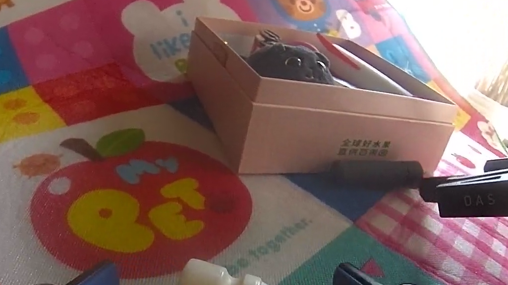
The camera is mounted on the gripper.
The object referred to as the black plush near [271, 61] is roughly 5.7 cm long.
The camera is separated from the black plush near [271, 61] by 23.7 cm.
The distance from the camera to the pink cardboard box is 23.3 cm.
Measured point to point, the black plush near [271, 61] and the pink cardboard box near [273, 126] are 4.5 cm apart.
